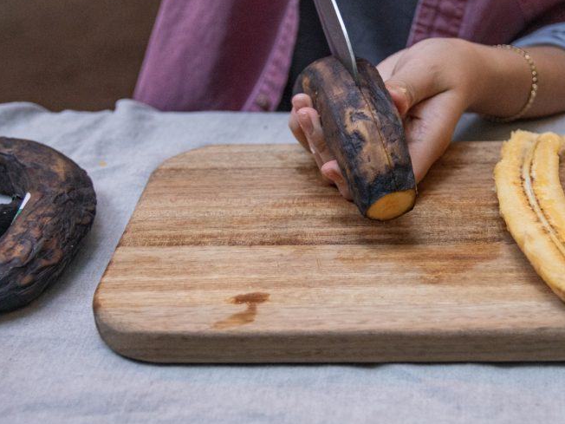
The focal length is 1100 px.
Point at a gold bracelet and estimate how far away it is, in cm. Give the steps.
Location: (530, 94)
Edges: (510, 122), (526, 51)
Size in the image = √((526 - 510)² + (122 - 51)²) = 73 px
Physical size ≈ 5.9 cm
Depth = focal length × physical size / size in the image = 1100 × 5.9 / 73 = 88.9 cm
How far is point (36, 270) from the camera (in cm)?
71.0
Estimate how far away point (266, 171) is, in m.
0.81
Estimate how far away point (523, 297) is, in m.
0.69
